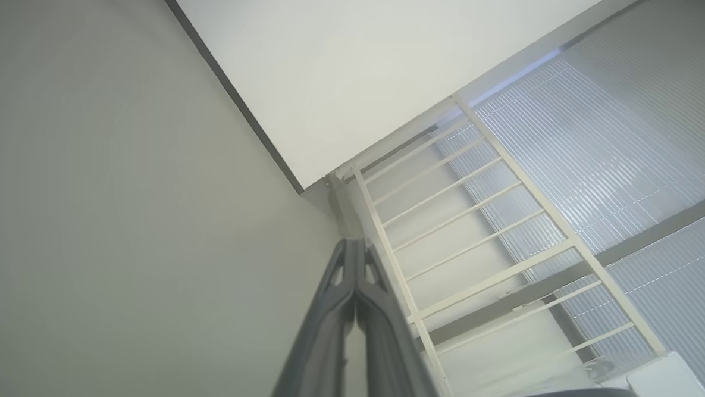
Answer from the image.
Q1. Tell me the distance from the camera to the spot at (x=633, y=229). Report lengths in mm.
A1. 1134

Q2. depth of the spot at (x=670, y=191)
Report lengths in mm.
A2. 1118

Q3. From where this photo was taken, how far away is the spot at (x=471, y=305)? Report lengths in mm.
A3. 1249

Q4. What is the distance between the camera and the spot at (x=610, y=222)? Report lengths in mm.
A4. 1180

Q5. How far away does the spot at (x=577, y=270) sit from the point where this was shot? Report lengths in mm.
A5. 1123

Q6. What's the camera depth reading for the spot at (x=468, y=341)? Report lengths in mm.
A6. 1193

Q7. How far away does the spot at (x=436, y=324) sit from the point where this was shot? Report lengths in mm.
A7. 1276

